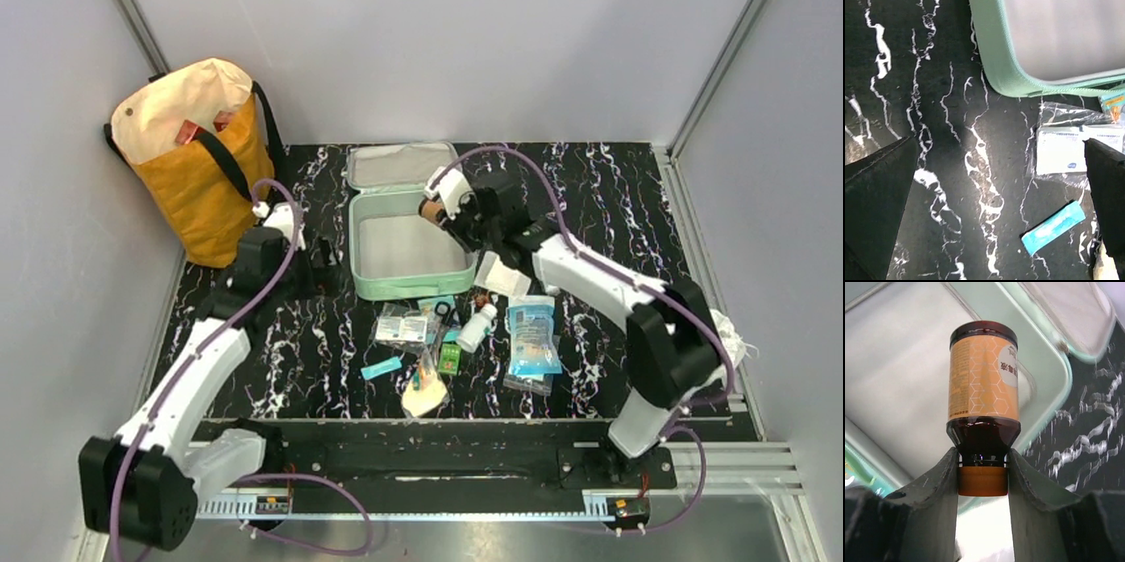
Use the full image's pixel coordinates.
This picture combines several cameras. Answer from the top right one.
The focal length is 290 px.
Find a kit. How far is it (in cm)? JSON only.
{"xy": [994, 51], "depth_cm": 25.4}
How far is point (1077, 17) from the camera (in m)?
0.331
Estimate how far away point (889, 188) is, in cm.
11.4
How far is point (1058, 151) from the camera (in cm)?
31.5
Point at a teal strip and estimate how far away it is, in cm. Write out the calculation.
Position in the image: (1053, 228)
Opposite edges: (1025, 246), (1081, 207)
Span in the image = sqrt((1081 - 1025)**2 + (246 - 207)**2) = 68 px
Physical span ~ 7.6 cm
Distance = focal length * physical span / span in the image = 290 * 7.6 / 68 = 32.4 cm
